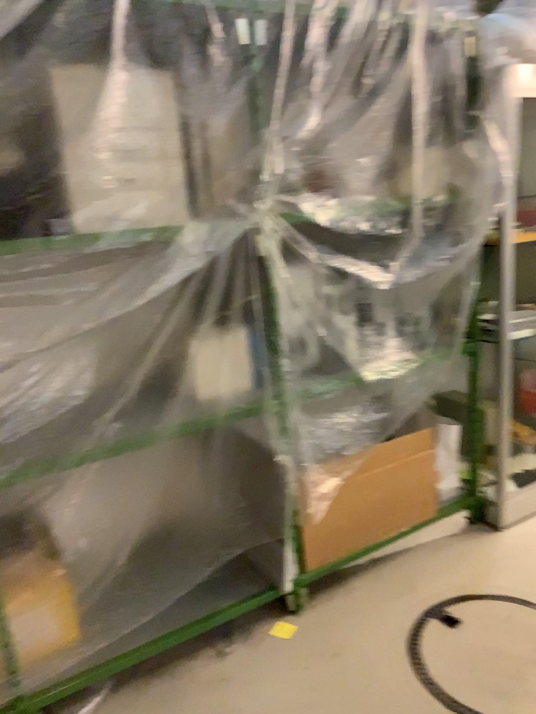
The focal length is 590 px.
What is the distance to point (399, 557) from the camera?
2.62 meters

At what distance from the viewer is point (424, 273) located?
2.19 meters

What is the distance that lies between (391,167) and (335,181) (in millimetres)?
540

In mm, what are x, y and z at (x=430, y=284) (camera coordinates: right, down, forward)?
(614, -243, 2230)

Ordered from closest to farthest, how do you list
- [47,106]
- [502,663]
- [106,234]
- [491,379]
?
[47,106] → [106,234] → [502,663] → [491,379]

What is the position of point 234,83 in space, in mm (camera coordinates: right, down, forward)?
(-98, -811, 1809)

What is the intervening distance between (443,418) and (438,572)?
0.67 m

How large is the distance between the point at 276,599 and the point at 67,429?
1.16 m

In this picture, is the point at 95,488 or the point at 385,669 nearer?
the point at 95,488

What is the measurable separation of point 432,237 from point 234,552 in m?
1.38

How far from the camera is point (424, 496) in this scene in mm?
2568

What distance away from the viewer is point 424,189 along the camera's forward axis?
241 cm

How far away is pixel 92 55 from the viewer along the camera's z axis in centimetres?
159

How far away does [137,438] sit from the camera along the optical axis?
1.83 meters

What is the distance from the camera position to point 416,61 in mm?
2164

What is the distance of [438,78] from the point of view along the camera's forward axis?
86.1 inches

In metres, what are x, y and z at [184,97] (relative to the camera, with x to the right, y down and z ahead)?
(-0.25, -0.77, 1.81)

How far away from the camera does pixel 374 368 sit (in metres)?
2.42

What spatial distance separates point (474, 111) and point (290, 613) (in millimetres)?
2088

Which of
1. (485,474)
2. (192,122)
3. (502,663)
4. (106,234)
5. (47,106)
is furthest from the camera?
(485,474)

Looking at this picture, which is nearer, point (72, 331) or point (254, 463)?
point (72, 331)

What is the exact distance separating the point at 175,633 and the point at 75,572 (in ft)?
1.78

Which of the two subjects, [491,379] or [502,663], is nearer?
[502,663]
